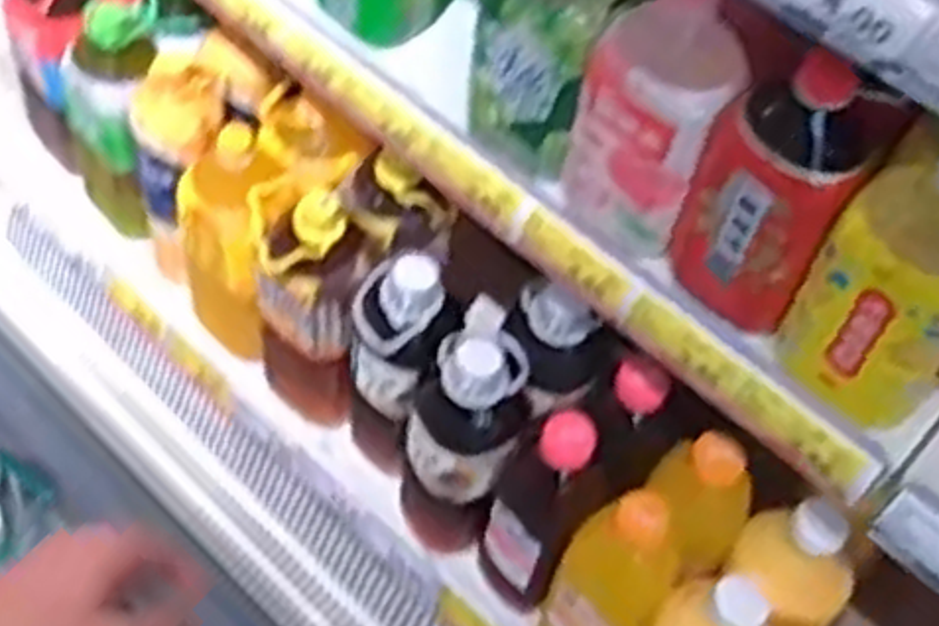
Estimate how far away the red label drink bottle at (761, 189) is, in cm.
77.5
